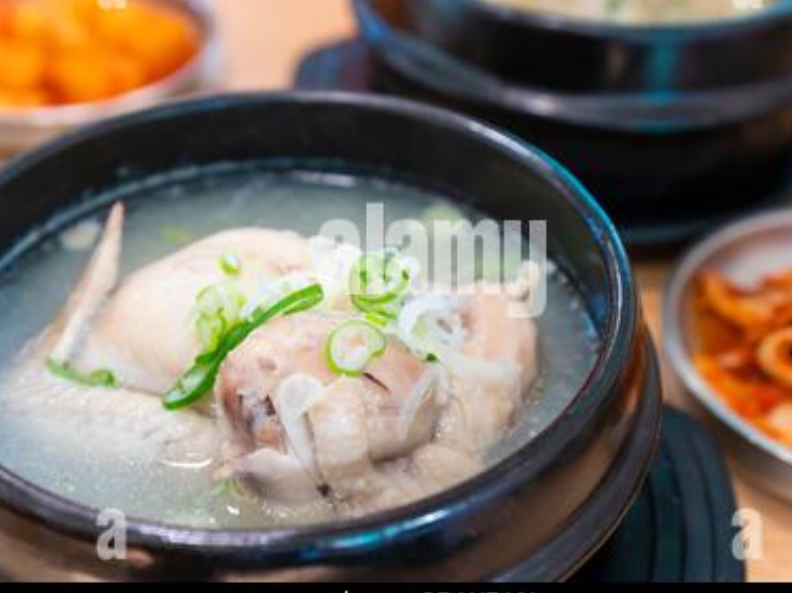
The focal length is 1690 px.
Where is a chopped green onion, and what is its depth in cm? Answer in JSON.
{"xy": [229, 344], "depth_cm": 37.9}
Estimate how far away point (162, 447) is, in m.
0.38
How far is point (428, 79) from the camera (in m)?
0.53
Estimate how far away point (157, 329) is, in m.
0.40
